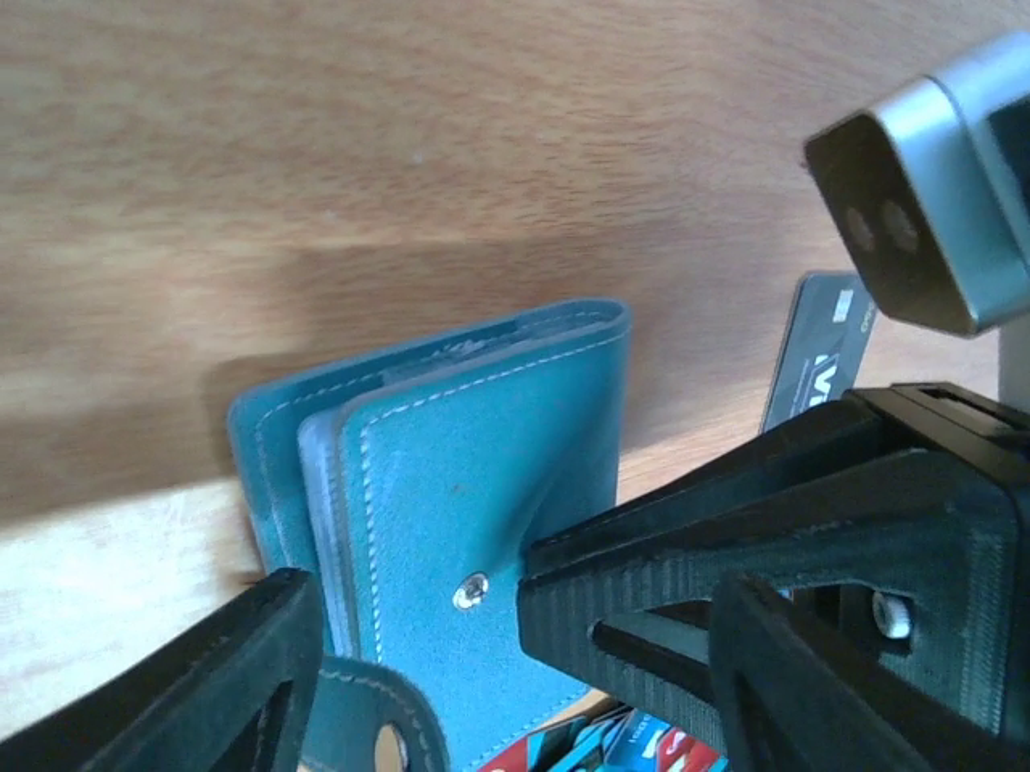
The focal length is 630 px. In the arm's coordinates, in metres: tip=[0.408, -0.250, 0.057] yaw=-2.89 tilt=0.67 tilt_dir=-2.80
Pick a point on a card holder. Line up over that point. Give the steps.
Card holder: at (406, 467)
Spot straight below the gripper: (432, 528)
Gap right in the image ≈ -0.005 m
Gap up in the image ≈ 0.015 m
Image right, in the arm's axes = (cos(yaw), sin(yaw)) = (cos(-2.89), sin(-2.89)) = (-0.969, -0.249)
Image up, in the arm's axes = (-sin(yaw), cos(yaw)) = (0.249, -0.969)
Move = gap right × image right + gap up × image up = -0.005 × (-0.969, -0.249) + 0.015 × (0.249, -0.969) = (0.009, -0.013) m
Target = tip + move = (0.408, -0.250) + (0.009, -0.013) = (0.417, -0.263) m
Length of the move = √(0.009² + (-0.013)²) = 0.016 m
Lined up to begin with (within 0.02 m)? 0.016 < 0.02, so yes
